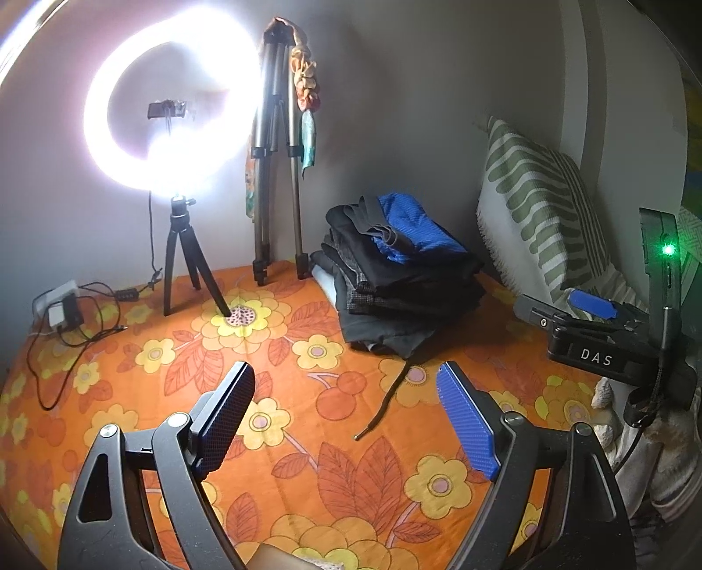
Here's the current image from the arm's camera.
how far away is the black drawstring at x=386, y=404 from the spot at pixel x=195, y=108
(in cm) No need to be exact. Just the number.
53
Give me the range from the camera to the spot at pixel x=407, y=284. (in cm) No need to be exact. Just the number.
33
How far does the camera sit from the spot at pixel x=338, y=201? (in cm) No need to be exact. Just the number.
56
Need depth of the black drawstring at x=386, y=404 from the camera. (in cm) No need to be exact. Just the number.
30
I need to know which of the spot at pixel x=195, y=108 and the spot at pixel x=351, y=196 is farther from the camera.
spot at pixel x=351, y=196
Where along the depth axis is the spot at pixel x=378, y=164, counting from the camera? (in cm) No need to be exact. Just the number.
55
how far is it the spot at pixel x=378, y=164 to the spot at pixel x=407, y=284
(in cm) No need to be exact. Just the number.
35
